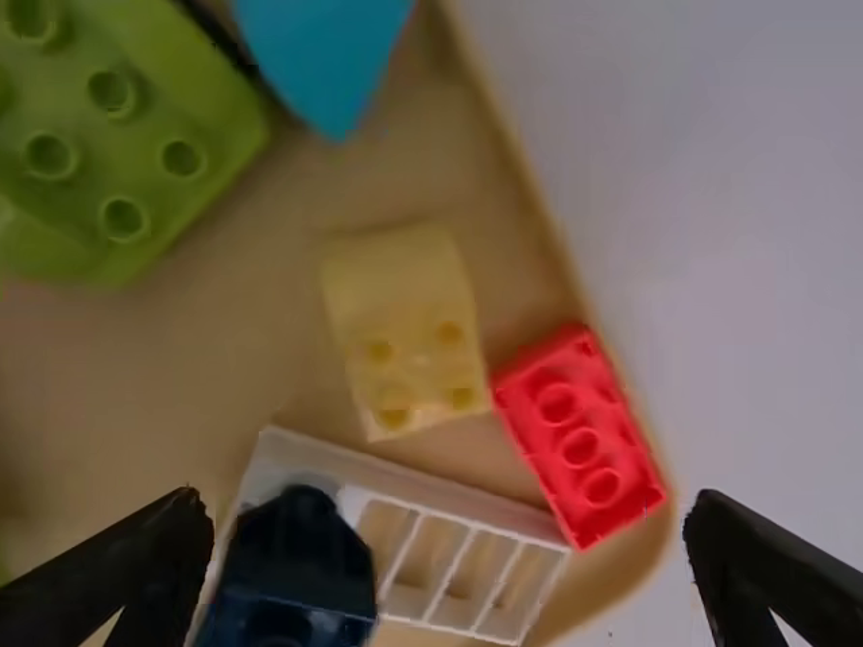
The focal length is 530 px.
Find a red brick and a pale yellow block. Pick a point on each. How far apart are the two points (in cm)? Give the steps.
Red brick: pixel (580, 436), depth ≈ 15.8 cm
Pale yellow block: pixel (406, 332), depth ≈ 13.2 cm
Gap across the image ≈ 5.9 cm
Depth gap = 15.8 − 13.2 = 2.6 cm
Total distance = √(gap across the image² + depth gap²) = √(5.9² + 2.6²) = 6.4 cm
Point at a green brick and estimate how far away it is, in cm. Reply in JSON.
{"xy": [115, 150], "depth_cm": 10.2}
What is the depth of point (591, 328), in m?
0.15
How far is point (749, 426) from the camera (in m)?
0.18
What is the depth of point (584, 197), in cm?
14.4
